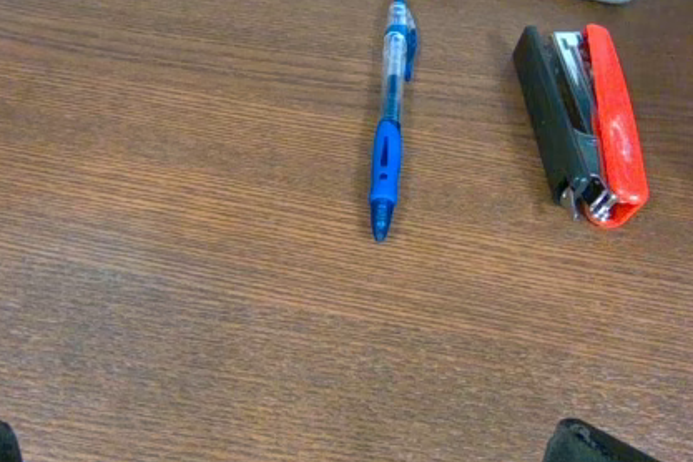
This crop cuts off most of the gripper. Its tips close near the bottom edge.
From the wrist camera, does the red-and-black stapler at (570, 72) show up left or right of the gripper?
The red-and-black stapler at (570, 72)? right.
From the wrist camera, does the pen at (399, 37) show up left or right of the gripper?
The pen at (399, 37)? right.
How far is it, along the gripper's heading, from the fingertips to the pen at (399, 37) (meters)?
0.205 meters along the approach axis.
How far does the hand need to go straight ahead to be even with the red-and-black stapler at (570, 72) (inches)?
7.1 inches.
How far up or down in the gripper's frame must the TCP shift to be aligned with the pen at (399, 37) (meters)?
Move 0.053 meters up.
